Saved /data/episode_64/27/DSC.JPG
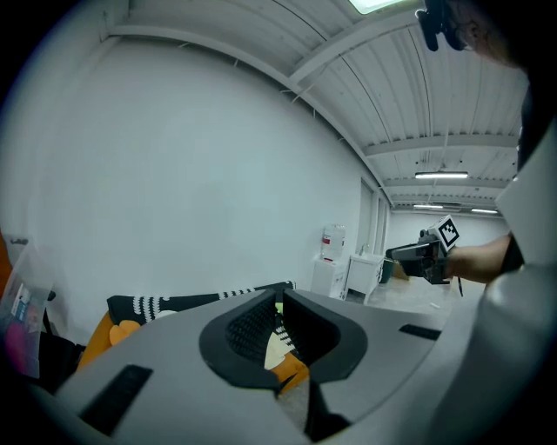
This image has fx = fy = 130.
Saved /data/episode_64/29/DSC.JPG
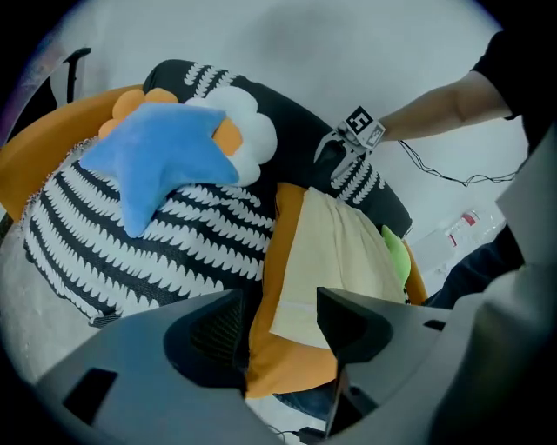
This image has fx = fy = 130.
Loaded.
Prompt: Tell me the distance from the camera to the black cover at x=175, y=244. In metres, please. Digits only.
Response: 0.19

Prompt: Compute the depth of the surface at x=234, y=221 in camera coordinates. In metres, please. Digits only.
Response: 0.29

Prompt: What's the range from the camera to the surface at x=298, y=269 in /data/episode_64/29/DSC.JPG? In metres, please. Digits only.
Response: 0.21

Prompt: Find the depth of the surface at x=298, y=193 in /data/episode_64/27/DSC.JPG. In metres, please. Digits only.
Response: 1.35

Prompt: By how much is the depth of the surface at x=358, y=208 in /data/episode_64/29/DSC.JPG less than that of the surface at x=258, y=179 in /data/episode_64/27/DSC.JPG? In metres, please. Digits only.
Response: 0.51

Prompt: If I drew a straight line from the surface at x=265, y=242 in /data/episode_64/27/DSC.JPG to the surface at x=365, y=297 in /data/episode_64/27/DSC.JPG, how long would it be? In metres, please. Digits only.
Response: 2.06

